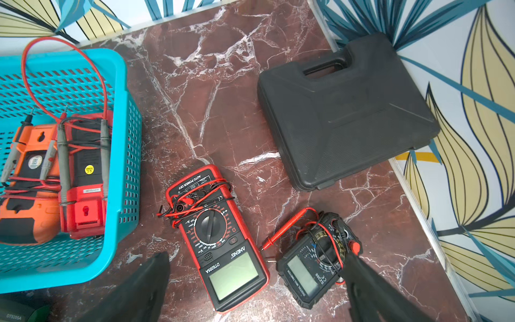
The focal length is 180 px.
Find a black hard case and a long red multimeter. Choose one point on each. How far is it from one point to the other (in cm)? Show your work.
Black hard case: pixel (347, 119), depth: about 26.9 cm
Long red multimeter: pixel (229, 263), depth: about 25.6 cm
Difference in the image plane: about 26.0 cm
Depth difference = 26.9 - 25.6 = 1.3 cm
Straight-line distance = sqrt(difference in the image plane^2 + depth difference^2) = sqrt(26.0^2 + 1.3^2) = 26.0 cm
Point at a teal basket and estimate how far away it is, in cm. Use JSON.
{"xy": [63, 262], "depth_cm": 20.5}
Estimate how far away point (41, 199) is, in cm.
25.4
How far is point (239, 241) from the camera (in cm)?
26.2
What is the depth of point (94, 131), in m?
0.260
